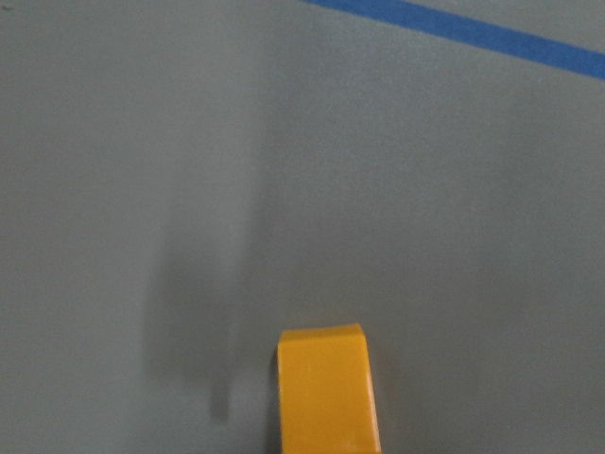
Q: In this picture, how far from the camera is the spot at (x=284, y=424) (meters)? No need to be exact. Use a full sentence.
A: Looking through the camera, the spot at (x=284, y=424) is about 0.14 m away.
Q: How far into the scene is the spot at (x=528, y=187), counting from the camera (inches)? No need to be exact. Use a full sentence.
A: The spot at (x=528, y=187) appears at a camera distance of 7 in.
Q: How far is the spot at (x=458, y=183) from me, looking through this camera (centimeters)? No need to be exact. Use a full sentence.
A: From the viewpoint of this photo, the spot at (x=458, y=183) is 17 cm away.
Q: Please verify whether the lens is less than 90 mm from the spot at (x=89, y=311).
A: no
